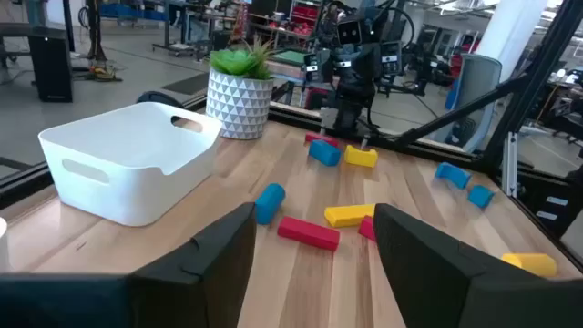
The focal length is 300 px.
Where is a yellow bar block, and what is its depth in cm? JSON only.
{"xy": [342, 215], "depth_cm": 41.1}
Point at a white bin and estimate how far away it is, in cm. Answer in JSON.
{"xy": [126, 179], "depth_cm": 29.8}
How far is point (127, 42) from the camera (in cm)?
468.0
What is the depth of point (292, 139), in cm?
67.7
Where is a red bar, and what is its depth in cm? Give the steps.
Position in the image: (319, 236)
Edges: (280, 224), (338, 242)
Size in pixels = sqrt((338 - 280)**2 + (242 - 224)**2) = 61 px
True size ~ 7.5 cm
Depth = focal length * true size / size in pixels = 300 * 7.5 / 61 = 36.9 cm
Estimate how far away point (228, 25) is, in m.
4.153
